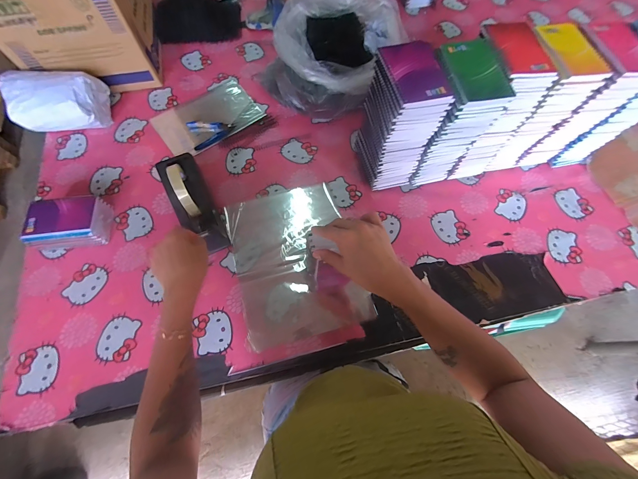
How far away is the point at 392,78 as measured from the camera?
44.6 cm

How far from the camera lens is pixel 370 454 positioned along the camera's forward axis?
21.8 cm

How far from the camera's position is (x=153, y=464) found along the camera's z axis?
0.30 meters

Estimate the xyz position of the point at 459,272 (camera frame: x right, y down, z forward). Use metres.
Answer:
(0.307, 0.071, 0.612)

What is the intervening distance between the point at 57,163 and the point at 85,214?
0.812 feet

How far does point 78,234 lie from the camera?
0.56 m

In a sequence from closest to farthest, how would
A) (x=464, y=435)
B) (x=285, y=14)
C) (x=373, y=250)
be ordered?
1. (x=464, y=435)
2. (x=373, y=250)
3. (x=285, y=14)

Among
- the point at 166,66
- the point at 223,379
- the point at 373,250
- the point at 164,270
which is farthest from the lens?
the point at 166,66

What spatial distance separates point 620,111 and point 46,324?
1.22 metres

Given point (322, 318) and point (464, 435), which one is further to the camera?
point (322, 318)

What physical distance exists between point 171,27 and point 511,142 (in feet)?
3.23

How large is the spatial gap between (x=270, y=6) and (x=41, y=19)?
0.59m

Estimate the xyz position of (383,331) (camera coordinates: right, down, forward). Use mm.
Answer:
(127, 183, 558)

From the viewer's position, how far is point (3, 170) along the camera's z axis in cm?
169.8

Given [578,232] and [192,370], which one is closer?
[192,370]

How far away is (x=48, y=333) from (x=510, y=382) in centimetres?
78.9

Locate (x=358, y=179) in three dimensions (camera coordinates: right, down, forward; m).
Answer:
(0.095, -0.145, 0.682)

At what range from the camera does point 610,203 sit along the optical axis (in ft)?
2.28

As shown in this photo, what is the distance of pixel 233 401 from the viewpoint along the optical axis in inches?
51.16

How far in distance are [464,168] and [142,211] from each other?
75.3cm

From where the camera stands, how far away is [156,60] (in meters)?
0.76

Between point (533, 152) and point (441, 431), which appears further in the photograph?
point (533, 152)

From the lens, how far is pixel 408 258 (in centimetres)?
61.5
